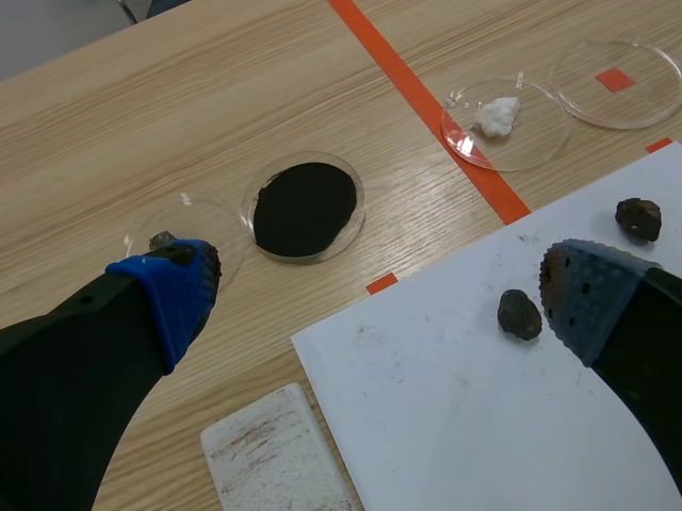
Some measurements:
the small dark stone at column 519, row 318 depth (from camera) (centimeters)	23.2
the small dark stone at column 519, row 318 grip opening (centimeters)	2.5
